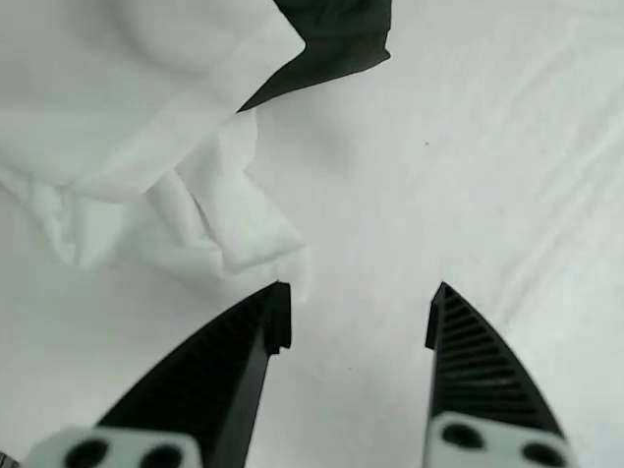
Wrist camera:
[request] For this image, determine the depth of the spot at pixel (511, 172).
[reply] 16.7 cm.
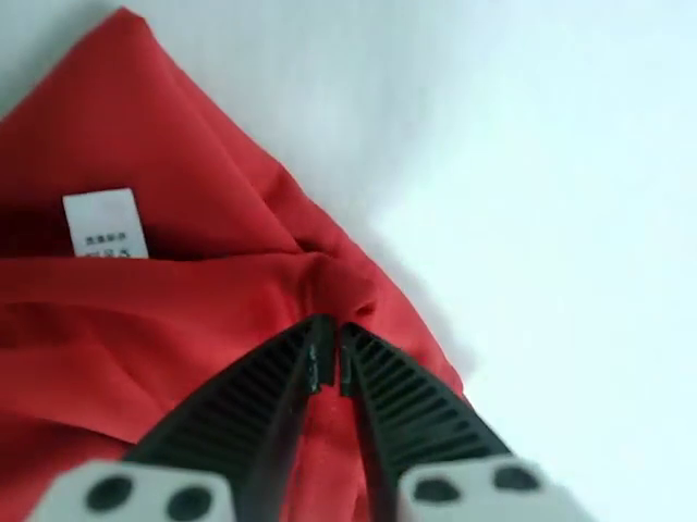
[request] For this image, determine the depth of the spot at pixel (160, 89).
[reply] 12.2 cm.
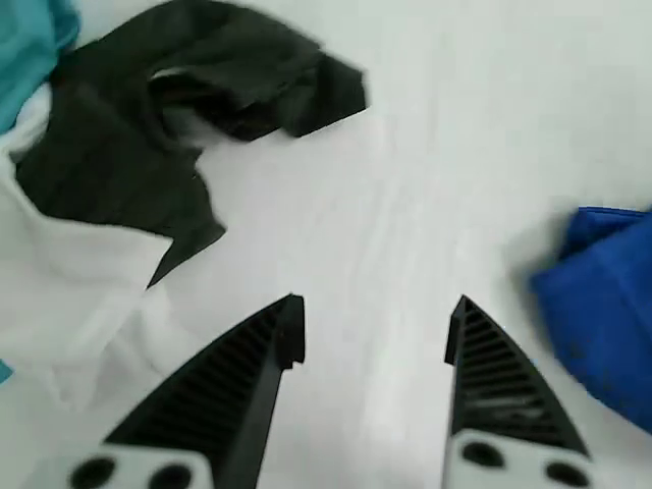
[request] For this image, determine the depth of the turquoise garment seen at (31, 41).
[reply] 21.8 cm.
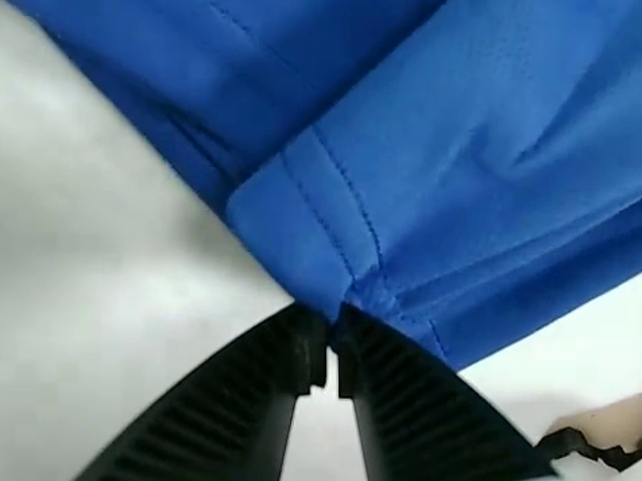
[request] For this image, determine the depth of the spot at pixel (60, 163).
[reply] 13.3 cm.
